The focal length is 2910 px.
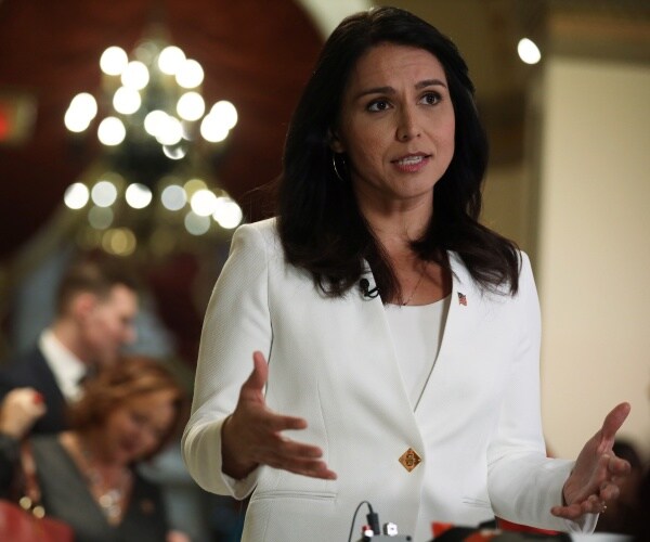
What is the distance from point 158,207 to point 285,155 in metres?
17.3

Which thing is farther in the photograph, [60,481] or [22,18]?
[22,18]

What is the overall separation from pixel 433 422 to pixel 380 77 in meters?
0.62

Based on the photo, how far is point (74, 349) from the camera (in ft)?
47.9

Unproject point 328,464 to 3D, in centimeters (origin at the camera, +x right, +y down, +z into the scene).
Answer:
(1, 29, 439)

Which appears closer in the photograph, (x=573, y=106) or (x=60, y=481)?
(x=60, y=481)

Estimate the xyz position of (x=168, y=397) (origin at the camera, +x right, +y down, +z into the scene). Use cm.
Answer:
(-63, 51, 1167)

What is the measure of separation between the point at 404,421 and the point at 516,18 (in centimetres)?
1275

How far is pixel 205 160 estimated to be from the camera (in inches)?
877

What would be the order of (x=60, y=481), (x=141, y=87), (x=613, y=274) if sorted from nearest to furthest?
(x=60, y=481) < (x=613, y=274) < (x=141, y=87)

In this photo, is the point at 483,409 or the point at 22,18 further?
the point at 22,18

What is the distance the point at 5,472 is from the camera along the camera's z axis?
10.6m

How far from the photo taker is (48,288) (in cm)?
2629

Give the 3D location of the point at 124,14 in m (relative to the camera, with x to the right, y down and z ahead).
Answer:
(-1.68, -2.14, 24.33)

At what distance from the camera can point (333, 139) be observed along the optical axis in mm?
5007

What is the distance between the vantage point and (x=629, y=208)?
609 inches

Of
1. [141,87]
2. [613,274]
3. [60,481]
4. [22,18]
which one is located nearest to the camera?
[60,481]

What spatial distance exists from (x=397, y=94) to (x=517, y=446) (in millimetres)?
611

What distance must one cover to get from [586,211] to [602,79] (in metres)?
0.72

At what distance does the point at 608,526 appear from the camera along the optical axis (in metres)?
2.99

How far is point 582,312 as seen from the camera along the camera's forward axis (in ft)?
50.7

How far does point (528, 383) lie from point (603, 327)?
10.6 metres

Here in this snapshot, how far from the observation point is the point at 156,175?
2209cm
